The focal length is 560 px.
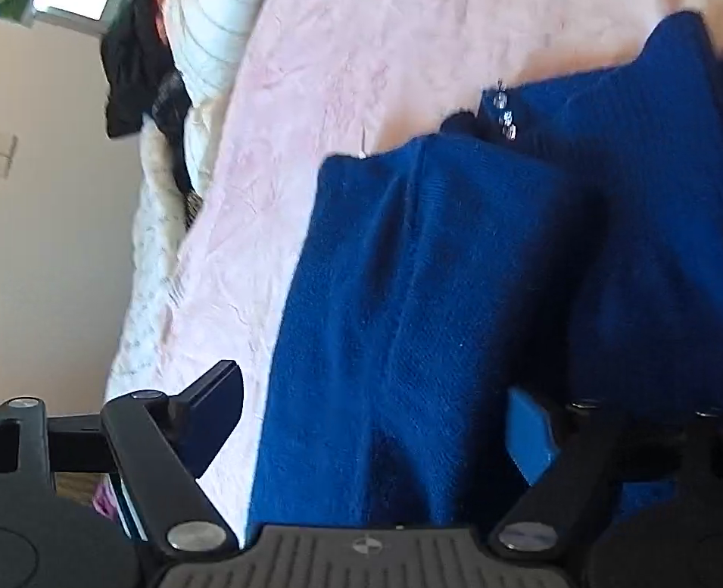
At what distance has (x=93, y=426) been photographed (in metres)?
0.084

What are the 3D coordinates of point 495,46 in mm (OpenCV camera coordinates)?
(59, -107, 224)

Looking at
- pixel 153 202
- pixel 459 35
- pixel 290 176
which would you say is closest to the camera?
pixel 459 35

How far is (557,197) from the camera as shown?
0.419 ft

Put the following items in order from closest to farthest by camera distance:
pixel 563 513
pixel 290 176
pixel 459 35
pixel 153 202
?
pixel 563 513 < pixel 459 35 < pixel 290 176 < pixel 153 202

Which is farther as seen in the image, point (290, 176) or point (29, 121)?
point (29, 121)

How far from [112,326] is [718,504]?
7.962 feet

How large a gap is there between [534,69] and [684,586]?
193mm

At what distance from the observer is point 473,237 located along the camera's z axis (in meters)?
0.140

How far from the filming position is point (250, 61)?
0.708 m

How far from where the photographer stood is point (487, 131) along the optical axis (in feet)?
0.645

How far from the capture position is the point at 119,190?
2.129 meters

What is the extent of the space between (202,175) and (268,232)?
515 mm

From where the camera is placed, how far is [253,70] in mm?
649

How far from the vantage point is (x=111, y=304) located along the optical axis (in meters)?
2.204

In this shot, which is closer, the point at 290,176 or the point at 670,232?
the point at 670,232

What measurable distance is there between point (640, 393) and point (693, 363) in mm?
15

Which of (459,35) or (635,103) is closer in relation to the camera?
(635,103)

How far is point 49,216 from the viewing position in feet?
6.655

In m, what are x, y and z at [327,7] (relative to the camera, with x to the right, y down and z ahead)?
(-0.031, -0.256, 0.461)

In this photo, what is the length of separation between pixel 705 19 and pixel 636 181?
6.3cm

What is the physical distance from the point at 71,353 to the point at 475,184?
7.864ft

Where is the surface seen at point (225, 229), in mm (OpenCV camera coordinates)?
(-148, -69, 597)
